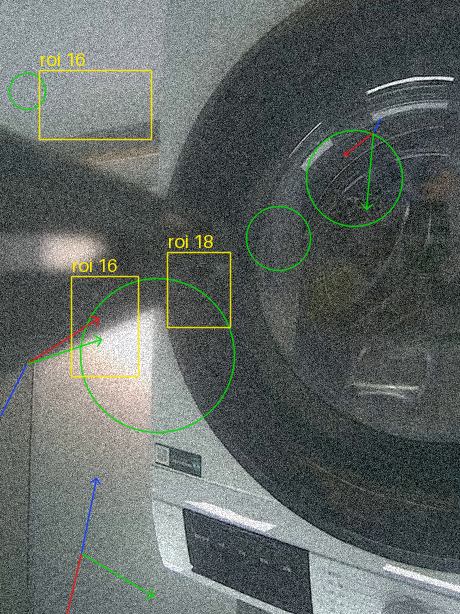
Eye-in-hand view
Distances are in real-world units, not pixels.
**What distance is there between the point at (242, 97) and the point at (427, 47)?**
17.3cm

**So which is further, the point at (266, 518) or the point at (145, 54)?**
The point at (145, 54)

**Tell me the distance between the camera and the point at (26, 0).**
83.9cm

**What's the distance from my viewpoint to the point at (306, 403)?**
42.5cm

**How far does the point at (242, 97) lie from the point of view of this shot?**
42.3cm

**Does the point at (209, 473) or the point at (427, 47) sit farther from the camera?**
The point at (209, 473)

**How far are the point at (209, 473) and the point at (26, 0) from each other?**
91.1cm

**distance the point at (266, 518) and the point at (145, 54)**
99.8cm

